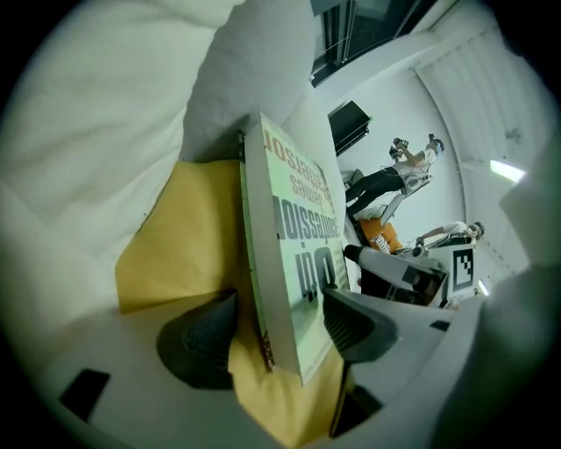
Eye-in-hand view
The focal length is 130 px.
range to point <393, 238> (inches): 82.1
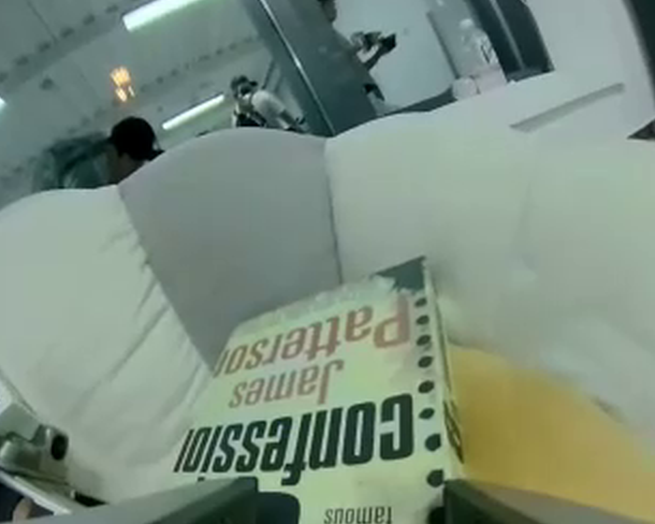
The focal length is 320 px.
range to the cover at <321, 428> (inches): 4.8
